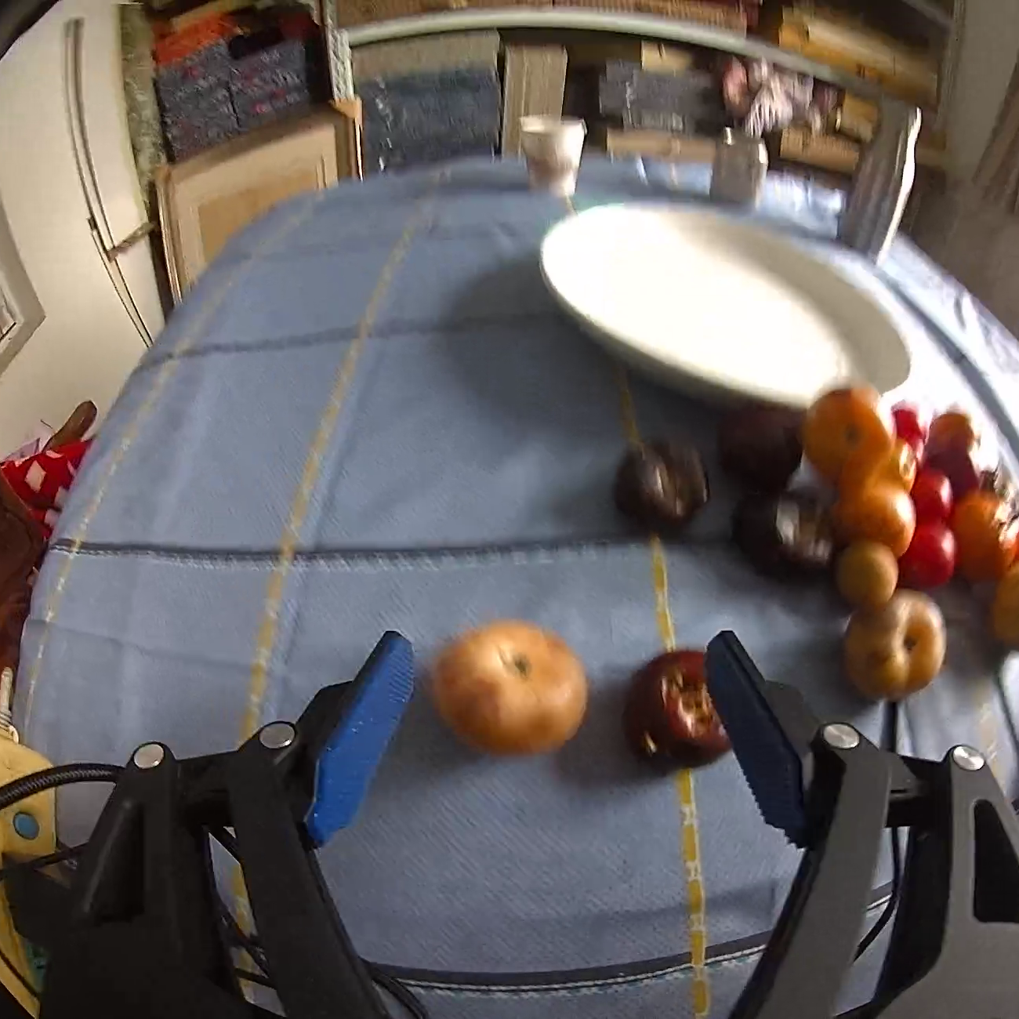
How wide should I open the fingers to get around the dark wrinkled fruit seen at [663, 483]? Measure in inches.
1.5

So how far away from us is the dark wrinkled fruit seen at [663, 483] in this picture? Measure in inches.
7.5

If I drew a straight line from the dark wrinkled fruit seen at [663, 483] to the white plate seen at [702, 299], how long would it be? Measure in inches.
7.4

